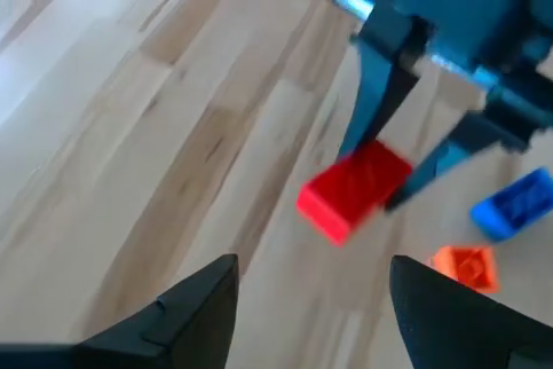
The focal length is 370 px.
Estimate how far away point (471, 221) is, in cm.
29.8
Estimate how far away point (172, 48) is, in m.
0.331
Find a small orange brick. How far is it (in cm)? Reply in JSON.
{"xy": [465, 262], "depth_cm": 26.1}
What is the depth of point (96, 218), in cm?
27.1
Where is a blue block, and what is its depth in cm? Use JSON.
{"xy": [519, 205], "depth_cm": 28.3}
